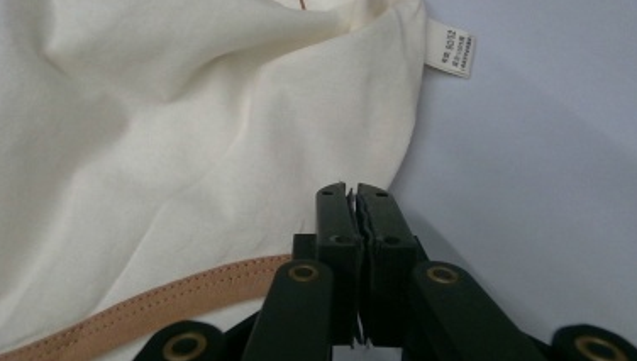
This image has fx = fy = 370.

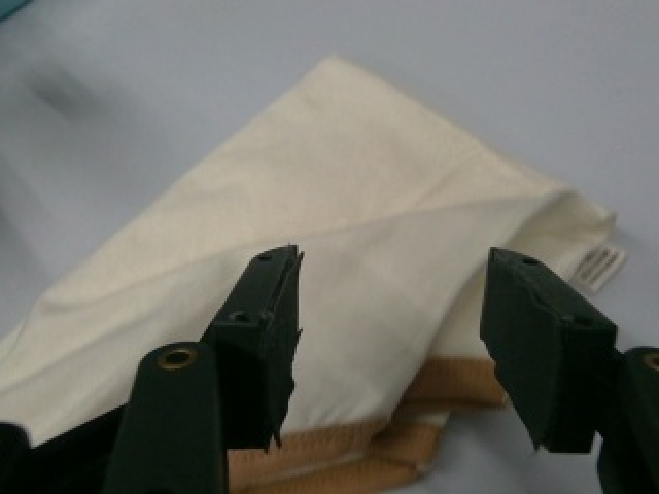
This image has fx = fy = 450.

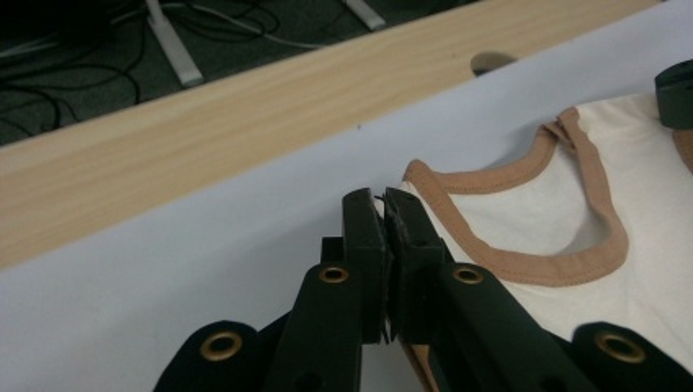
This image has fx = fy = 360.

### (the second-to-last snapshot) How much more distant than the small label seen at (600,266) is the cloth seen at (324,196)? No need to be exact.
4 cm

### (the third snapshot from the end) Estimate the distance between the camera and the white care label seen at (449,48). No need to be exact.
14 cm

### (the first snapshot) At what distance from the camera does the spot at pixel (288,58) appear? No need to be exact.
13 cm

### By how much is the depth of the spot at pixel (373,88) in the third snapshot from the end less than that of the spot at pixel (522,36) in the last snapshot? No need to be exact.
20 cm

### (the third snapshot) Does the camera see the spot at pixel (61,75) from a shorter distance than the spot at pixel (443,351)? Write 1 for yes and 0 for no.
0

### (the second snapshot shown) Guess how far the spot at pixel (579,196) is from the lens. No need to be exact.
16 cm

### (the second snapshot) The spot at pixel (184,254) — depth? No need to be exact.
19 cm

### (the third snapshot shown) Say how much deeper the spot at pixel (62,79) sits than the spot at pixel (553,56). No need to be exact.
87 cm

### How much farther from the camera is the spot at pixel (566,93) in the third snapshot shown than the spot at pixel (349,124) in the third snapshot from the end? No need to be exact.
13 cm

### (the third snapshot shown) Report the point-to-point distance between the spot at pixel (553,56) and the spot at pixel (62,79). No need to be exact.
140 cm

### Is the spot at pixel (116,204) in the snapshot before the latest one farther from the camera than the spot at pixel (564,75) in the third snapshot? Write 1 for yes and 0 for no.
0

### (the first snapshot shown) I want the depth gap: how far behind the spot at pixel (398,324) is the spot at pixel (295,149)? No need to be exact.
4 cm

